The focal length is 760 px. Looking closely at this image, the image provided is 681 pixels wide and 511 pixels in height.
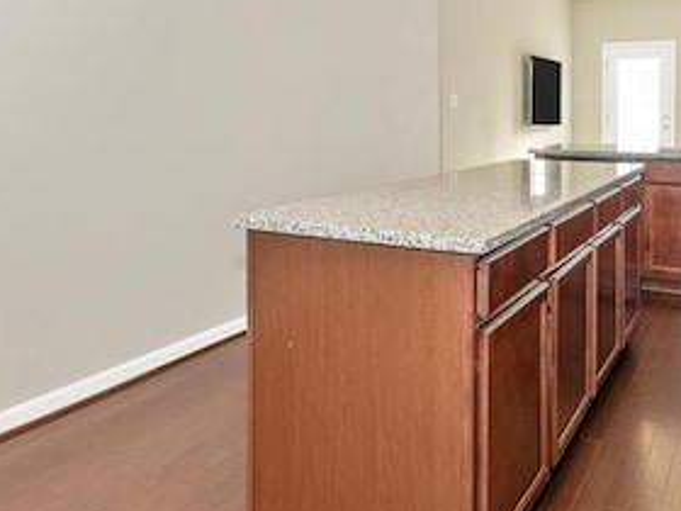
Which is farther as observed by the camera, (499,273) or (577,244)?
(577,244)

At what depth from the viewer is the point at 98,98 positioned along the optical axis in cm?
299

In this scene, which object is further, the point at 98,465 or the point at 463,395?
the point at 98,465

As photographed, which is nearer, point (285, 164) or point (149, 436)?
point (149, 436)

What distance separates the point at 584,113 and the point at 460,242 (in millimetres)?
8982

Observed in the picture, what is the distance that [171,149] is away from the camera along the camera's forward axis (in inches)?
133

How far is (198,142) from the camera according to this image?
11.5 ft

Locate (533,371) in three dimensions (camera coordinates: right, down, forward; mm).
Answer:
(527, 300, 2149)

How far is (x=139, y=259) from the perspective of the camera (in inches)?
130

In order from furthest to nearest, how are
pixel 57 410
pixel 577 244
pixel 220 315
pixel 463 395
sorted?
1. pixel 220 315
2. pixel 57 410
3. pixel 577 244
4. pixel 463 395

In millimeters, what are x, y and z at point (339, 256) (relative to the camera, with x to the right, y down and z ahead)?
(-4, -7, 1860)

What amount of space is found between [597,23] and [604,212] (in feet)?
25.3

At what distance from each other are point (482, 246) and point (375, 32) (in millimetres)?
3559

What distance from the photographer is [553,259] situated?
2.28m

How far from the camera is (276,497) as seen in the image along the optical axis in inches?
82.1

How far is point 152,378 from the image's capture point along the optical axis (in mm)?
3418

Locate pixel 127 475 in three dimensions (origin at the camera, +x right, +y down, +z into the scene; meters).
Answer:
(-0.69, 0.69, 2.60)

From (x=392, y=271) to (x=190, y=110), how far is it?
6.42 ft

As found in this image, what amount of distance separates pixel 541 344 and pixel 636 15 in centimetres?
857

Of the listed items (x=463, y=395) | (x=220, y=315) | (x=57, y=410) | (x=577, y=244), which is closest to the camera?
(x=463, y=395)

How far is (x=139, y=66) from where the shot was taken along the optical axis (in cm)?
315

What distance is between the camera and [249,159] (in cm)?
384

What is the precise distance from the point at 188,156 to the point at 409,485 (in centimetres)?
206
